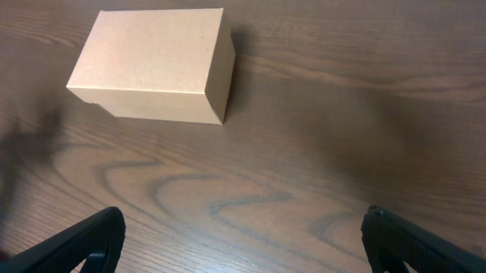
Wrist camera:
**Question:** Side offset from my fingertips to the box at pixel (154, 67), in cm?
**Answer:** My estimate is 11.0 cm left.

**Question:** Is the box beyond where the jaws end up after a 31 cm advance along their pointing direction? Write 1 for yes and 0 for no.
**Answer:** 0

